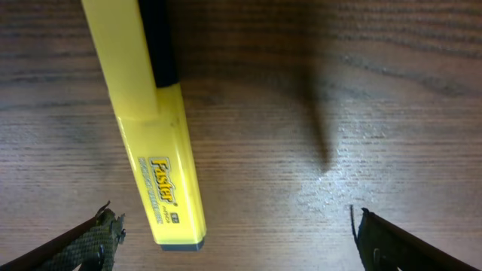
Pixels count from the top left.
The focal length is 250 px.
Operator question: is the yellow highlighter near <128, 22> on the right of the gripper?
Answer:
No
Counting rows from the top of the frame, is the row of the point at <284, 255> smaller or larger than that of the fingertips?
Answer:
Larger
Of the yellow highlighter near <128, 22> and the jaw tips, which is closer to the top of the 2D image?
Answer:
The yellow highlighter near <128, 22>
